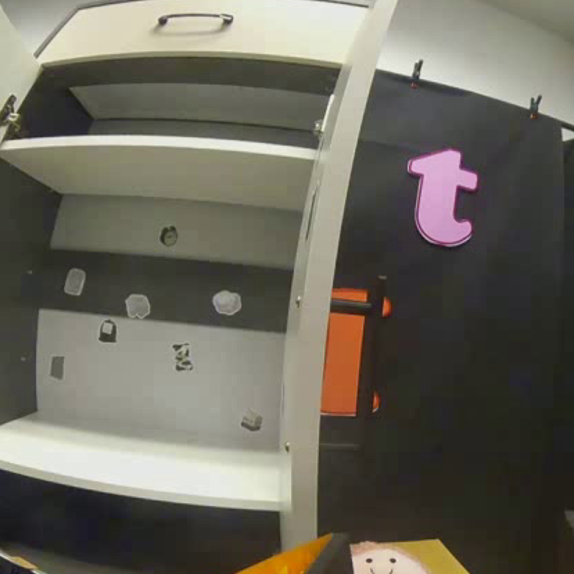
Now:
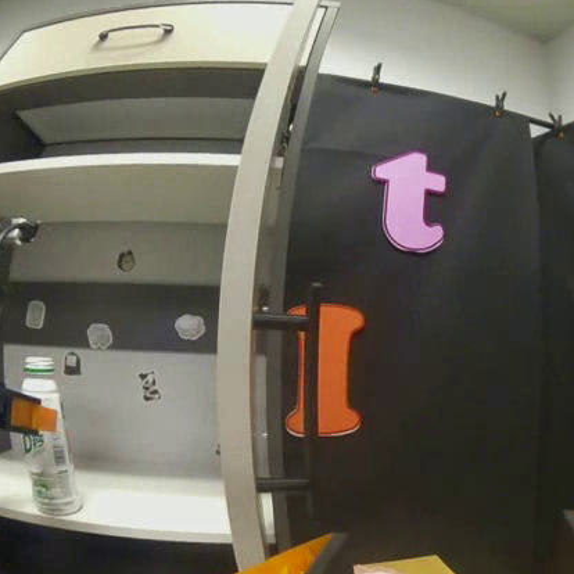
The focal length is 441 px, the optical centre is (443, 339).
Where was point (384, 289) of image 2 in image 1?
[411, 279]
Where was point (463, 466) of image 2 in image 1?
[473, 455]
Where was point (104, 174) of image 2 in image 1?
[160, 154]
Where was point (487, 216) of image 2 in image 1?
[514, 216]
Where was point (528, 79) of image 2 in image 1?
[564, 84]
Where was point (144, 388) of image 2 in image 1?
[177, 359]
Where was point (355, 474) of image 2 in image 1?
[368, 457]
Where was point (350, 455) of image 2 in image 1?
[364, 437]
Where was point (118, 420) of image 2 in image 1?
[149, 388]
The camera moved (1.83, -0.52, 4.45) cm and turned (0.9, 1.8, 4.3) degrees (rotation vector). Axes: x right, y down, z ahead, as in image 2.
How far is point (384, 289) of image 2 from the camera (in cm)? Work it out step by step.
In image 1: (411, 279)
Lens distortion: too large to triangulate
Depth ~ 96.5 cm
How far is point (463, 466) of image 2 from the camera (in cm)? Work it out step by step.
In image 1: (473, 455)
Lens distortion: too large to triangulate
Depth ~ 104.7 cm
